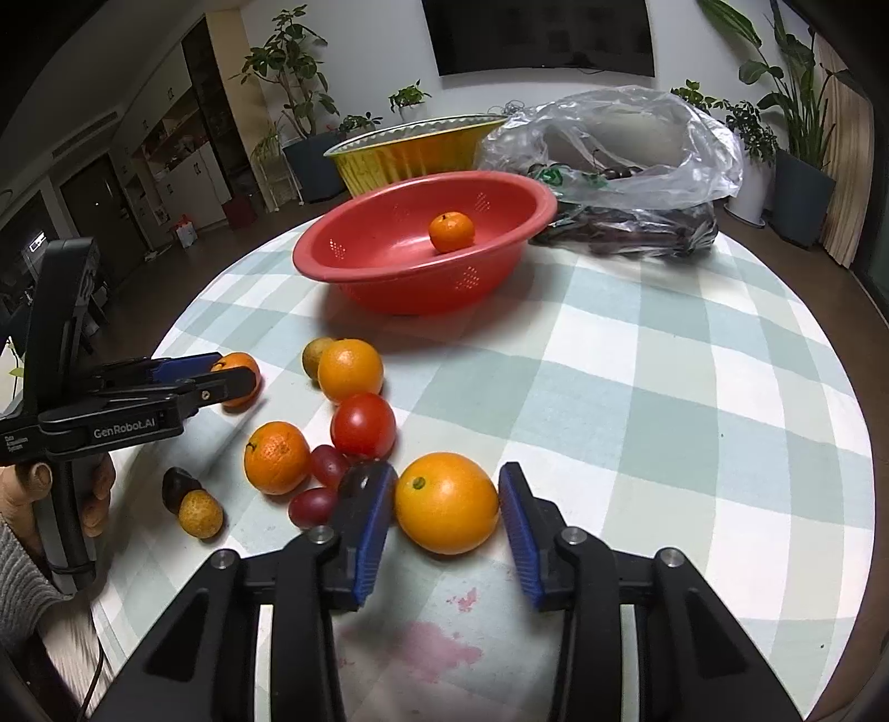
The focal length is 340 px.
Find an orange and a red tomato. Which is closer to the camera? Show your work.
Orange: at (445, 497), depth ≈ 10.8 cm
Red tomato: at (362, 425), depth ≈ 14.6 cm
Depths: 10.8 < 14.6
Closer to the camera: orange
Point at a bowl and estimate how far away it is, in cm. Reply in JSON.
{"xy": [371, 246], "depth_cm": 29.3}
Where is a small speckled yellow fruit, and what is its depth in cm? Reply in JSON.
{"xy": [201, 515], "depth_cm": 13.2}
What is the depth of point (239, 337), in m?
0.266
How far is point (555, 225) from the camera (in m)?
0.254
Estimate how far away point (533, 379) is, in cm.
17.8
